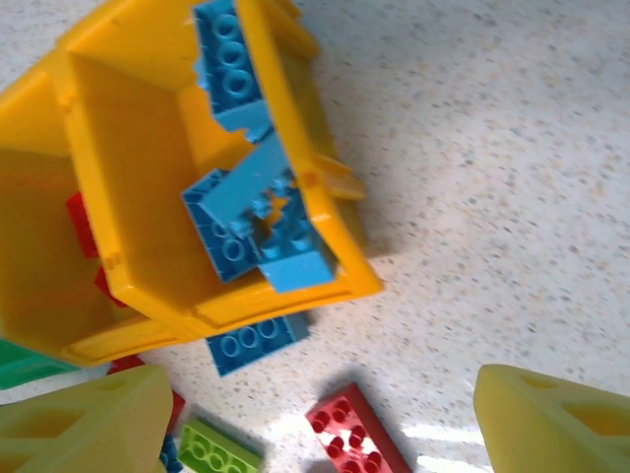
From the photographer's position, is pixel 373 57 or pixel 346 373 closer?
pixel 373 57

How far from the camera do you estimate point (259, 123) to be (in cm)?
20.2

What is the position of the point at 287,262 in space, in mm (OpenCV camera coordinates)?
(-13, 10, 176)

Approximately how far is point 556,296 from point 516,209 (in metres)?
0.047

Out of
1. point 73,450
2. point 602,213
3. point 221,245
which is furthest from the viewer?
point 221,245

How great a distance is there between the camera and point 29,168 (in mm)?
285

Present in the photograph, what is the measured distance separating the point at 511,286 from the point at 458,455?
101 millimetres

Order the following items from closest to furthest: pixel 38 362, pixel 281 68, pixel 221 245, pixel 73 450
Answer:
pixel 73 450 < pixel 281 68 < pixel 221 245 < pixel 38 362

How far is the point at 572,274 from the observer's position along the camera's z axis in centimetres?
18.6

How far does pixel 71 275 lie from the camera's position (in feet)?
0.947

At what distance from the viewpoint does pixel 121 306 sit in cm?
30.3

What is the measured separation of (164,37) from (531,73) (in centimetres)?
19.4

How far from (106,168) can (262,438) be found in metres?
0.201

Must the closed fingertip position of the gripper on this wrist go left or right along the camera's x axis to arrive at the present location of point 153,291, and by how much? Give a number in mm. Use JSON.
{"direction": "left", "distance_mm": 87}

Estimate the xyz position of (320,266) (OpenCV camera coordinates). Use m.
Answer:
(0.002, 0.012, 0.173)

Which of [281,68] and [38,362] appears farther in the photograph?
[38,362]

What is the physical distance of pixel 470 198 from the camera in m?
0.202

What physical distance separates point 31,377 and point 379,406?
28.4 centimetres

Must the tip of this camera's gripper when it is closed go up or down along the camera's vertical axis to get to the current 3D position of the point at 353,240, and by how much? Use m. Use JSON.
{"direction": "up", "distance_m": 0.034}

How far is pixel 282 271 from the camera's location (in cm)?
18.0

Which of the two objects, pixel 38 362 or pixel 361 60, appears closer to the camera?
pixel 361 60

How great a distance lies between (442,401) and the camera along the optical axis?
21.6 cm

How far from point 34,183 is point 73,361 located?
0.440ft

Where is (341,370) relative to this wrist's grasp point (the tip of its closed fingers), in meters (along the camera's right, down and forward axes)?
(0.014, 0.046, 0.146)

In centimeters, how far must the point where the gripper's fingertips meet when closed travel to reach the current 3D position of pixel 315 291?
10.7

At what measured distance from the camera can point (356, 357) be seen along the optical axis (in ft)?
0.769

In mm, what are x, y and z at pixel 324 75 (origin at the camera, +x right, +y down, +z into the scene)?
(5, -98, 229)
